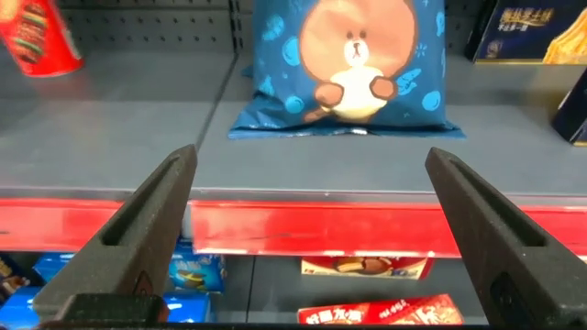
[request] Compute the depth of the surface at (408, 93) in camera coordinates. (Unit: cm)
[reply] 22.0
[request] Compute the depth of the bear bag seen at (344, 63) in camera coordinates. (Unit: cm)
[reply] 21.3
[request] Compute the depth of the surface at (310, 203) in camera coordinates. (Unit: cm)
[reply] 20.7
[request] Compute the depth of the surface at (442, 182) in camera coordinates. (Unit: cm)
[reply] 11.0
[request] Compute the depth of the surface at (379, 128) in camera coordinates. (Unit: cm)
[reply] 25.4
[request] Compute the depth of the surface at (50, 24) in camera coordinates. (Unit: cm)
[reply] 33.2
